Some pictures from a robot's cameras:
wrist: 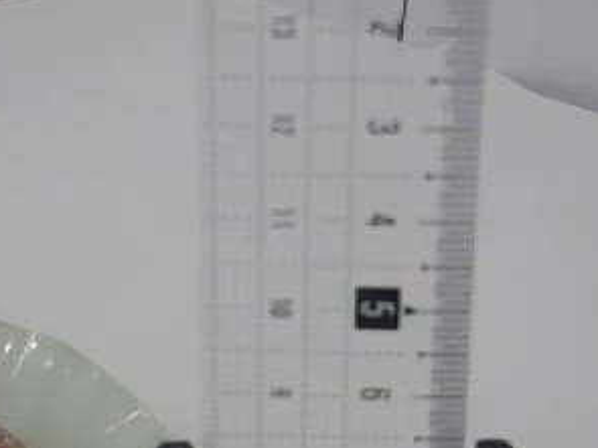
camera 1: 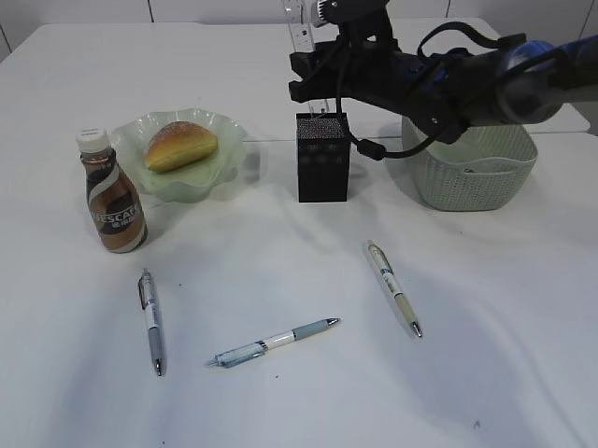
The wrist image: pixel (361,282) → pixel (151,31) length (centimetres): 82
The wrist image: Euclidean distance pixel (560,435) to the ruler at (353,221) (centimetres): 38
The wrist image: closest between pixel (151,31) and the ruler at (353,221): ruler at (353,221)
